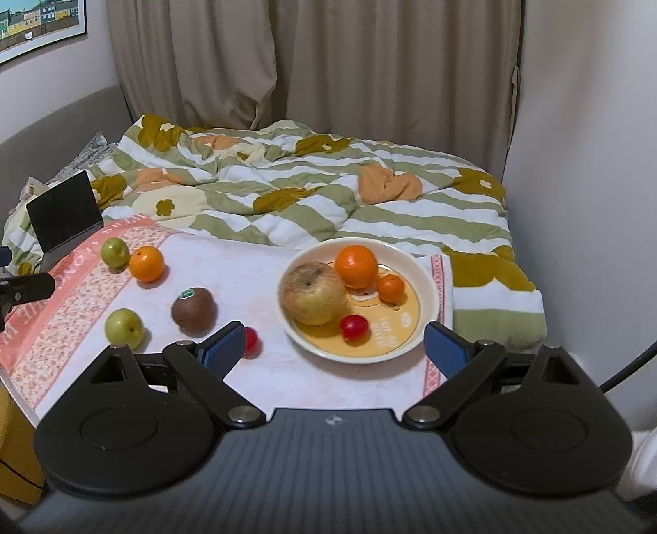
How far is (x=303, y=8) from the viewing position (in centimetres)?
102.7

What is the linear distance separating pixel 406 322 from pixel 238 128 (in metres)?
1.460

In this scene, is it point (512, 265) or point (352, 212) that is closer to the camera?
point (512, 265)

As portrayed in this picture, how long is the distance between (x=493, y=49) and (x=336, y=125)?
2.855 feet

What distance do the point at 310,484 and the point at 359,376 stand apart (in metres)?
0.293

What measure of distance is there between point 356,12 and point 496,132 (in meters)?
0.835

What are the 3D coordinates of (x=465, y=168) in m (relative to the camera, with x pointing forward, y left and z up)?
(1.104, -0.523, 0.345)

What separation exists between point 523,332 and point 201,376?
0.570 m

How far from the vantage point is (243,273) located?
43.4 cm

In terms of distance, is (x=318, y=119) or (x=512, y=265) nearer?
(x=512, y=265)

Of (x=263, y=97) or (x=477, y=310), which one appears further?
(x=263, y=97)

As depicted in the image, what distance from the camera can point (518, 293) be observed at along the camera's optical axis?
0.505m

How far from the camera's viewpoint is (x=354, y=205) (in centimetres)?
90.2

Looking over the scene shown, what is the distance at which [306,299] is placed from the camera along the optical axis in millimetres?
324

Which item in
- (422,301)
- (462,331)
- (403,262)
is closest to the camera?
(422,301)

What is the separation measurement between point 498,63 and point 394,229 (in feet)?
3.162

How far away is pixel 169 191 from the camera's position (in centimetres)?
90.6

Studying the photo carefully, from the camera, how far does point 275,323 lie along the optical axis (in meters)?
0.369

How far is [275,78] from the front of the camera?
3.989ft

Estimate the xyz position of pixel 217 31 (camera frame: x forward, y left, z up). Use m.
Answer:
(1.108, 0.560, 1.082)

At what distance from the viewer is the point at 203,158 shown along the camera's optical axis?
3.691 ft

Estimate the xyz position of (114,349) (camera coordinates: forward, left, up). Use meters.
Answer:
(0.075, 0.069, -0.030)

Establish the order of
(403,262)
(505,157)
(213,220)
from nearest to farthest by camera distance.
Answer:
(403,262), (213,220), (505,157)
